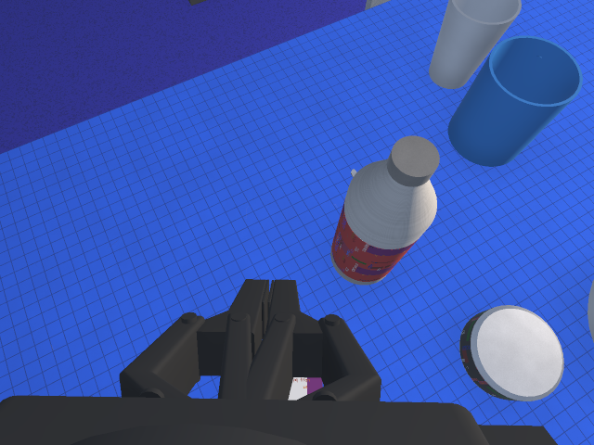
Question: Could you tell me how far apart the cup at 469,38 and the bottle at 385,211 really are?
(A) 7.4 inches (B) 11.3 inches
Answer: B

Question: What depth would a depth sensor at the camera report for the mug at 505,116?
(A) 10.0 inches (B) 15.6 inches (C) 24.2 inches
Answer: B

Question: Quick check: how far is the spot at 199,103 from the spot at 476,414?
(A) 9.2 inches (B) 18.4 inches
Answer: B

Question: Please report the distance between the lens and the cup at 469,38.
(A) 31.5 inches (B) 17.1 inches (C) 9.3 inches (D) 5.0 inches
Answer: B

Question: How far from the mug at 505,116 is the can at 511,353?
(A) 16.9 inches (B) 31.3 inches (C) 4.9 inches (D) 9.1 inches
Answer: D

Question: i need the depth for the spot at 89,144
(A) 33.3 inches (B) 18.8 inches (C) 59.1 inches
Answer: B

